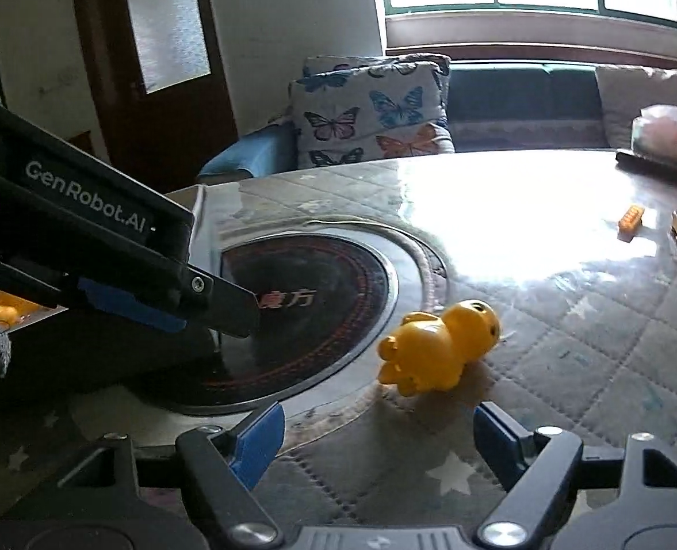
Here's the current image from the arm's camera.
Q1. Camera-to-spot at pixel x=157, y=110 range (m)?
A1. 2.23 m

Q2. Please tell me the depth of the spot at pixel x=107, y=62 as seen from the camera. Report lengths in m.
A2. 2.02 m

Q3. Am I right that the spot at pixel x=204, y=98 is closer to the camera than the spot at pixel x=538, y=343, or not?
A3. no

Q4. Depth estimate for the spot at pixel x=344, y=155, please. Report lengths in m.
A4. 1.59 m

